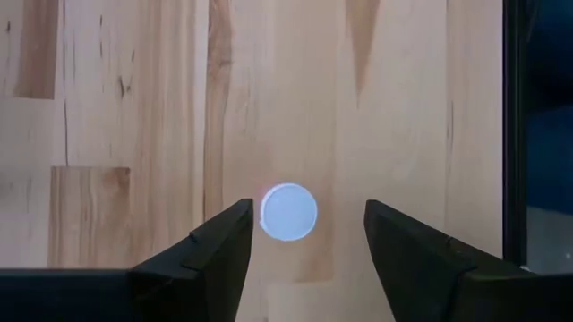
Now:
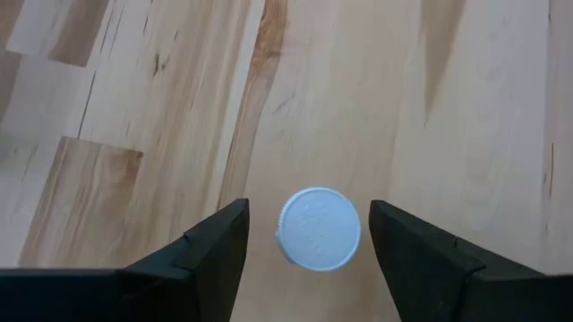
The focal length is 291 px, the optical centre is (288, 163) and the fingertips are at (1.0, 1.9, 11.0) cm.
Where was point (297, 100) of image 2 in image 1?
[253, 102]
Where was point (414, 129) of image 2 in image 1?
[349, 114]
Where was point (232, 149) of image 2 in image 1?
[205, 153]
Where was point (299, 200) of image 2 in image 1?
[273, 196]
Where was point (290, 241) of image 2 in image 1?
[271, 227]
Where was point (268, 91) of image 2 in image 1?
[226, 97]
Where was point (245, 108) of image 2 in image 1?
[210, 115]
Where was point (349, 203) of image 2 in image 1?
[307, 191]
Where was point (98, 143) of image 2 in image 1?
[87, 167]
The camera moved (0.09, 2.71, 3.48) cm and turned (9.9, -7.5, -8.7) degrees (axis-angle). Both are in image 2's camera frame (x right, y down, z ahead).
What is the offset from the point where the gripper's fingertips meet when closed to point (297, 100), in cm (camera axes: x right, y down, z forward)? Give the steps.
In image 1: (253, 102)
Lens distortion: small
Without the rotation = (253, 102) rotated by (-9.9, 7.5, 8.7) degrees = (297, 152)
Parallax in y = 152 − 100 = 52 px
Pixels from centre = 152 − 163 = -11 px
Depth = (focal length × move down − pixels from centre × move ahead) / parallax = (291 × 2.71 − (-11) × 3.48) / 52 = (788.61 − (-38.28)) / 52 = 826.89 / 52 = 15.9 cm
Right of the camera = (x − centre x) × depth / focal length = (297 − 288) × 15.9 / 291 = 0.5 cm
Down from the camera = (y − centre y) × depth / focal length = (100 − 163) × 15.9 / 291 = -3.4 cm
Offset = (right, down, depth) − fingertips = (0.5, -3.4, 15.9) − (1.0, 1.9, 11.0) = (-0.5, -5.3, 4.9) cm
Between the fingers? no
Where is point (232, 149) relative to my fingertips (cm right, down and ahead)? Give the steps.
In image 1: (205, 153)
Lens distortion: small
Without the rotation = (205, 153) rotated by (-9.9, 7.5, 8.7) degrees = (243, 194)
Parallax in y = 194 − 149 = 45 px
Pixels from centre = 194 − 163 = 31 px
Depth = (focal length × move down − pixels from centre × move ahead) / parallax = (291 × 2.71 − 31 × 3.48) / 45 = (788.61 − 107.88) / 45 = 680.73 / 45 = 15.1 cm
Right of the camera = (x − centre x) × depth / focal length = (232 − 288) × 15.1 / 291 = -2.9 cm
Down from the camera = (y − centre y) × depth / focal length = (149 − 163) × 15.1 / 291 = -0.7 cm
Offset = (right, down, depth) − fingertips = (-2.9, -0.7, 15.1) − (1.0, 1.9, 11.0) = (-3.9, -2.6, 4.1) cm
Between the fingers? no
